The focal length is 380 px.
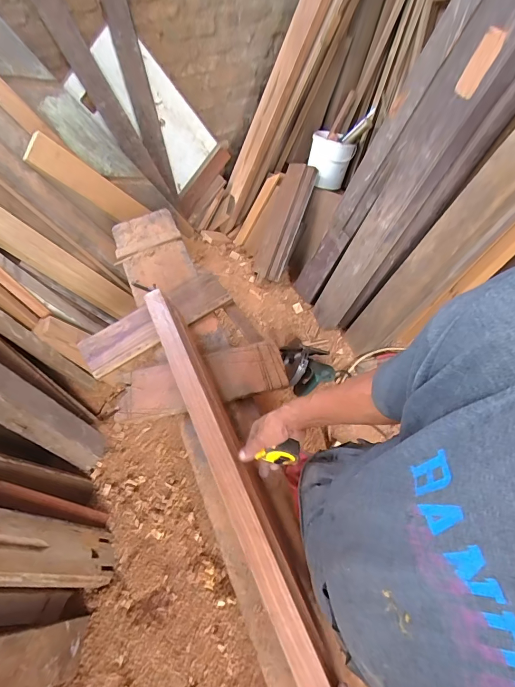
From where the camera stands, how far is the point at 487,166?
108.1cm

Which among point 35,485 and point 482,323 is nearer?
point 482,323

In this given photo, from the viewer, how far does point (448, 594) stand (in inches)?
9.71

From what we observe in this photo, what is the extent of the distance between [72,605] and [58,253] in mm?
1074

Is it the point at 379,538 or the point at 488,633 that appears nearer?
the point at 488,633

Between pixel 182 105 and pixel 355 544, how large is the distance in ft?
5.404

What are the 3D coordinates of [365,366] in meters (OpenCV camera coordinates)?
(0.440, 0.100, 1.563)

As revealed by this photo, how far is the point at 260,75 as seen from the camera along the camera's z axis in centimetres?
168.9

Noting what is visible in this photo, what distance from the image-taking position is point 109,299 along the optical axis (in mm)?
1370

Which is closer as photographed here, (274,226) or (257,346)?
(257,346)

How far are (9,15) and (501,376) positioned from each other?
5.424ft

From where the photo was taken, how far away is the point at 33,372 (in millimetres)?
1112

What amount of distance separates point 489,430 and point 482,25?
1.346 m

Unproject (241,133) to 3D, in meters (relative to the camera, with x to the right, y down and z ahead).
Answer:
(-0.086, -0.994, 1.868)

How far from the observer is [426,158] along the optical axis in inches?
44.80

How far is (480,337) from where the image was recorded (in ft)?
0.751

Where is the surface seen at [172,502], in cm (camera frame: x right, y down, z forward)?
(-25.8, 48.1, 108.1)

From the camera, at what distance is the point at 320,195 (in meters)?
1.664

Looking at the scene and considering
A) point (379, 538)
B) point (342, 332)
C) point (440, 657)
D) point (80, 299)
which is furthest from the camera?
point (342, 332)

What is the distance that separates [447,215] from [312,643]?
117.5 cm

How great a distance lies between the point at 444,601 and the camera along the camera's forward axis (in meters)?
0.250

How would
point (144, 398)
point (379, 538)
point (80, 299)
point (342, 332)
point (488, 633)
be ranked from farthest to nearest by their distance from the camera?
point (342, 332) → point (80, 299) → point (144, 398) → point (379, 538) → point (488, 633)

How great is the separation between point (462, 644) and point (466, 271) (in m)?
1.310
